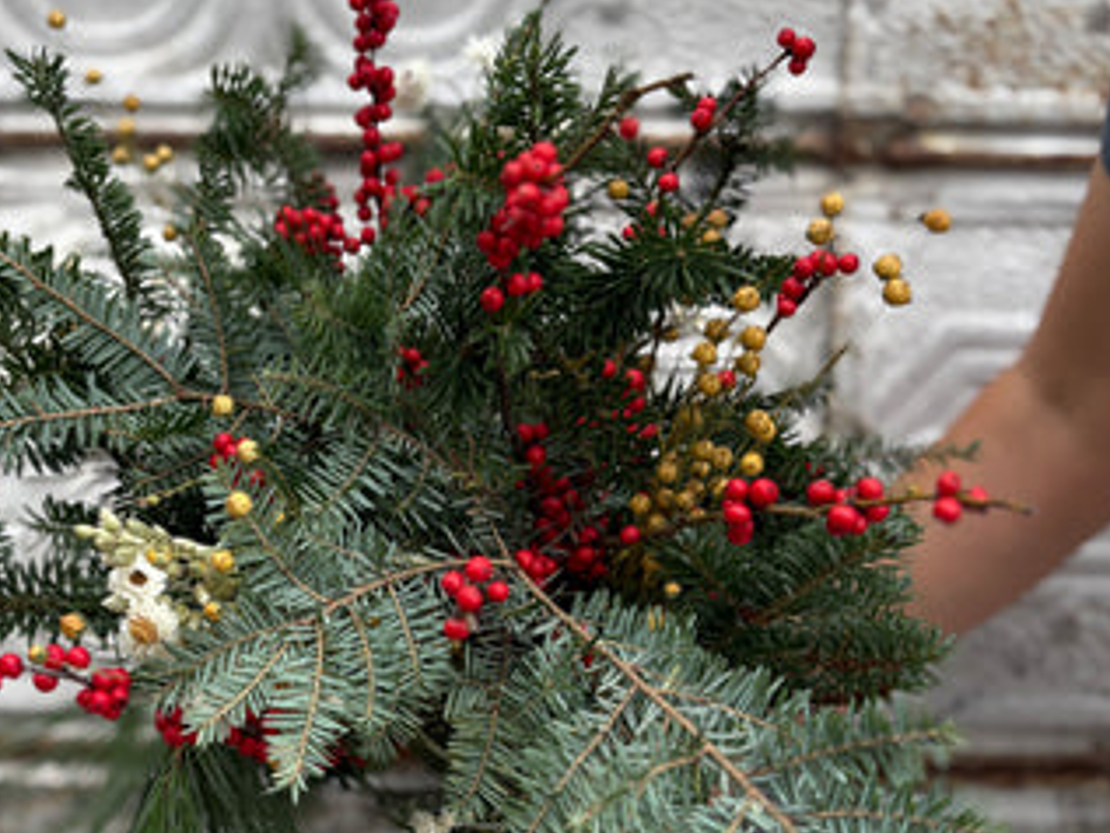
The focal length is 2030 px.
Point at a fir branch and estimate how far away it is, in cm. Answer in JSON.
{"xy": [92, 173], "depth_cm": 69.4}
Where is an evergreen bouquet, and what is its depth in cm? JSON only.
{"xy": [390, 537], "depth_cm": 66.6}
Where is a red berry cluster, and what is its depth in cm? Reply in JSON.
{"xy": [372, 127], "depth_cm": 71.3}
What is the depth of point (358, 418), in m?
0.654
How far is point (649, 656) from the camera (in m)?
0.627
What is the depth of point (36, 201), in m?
0.959
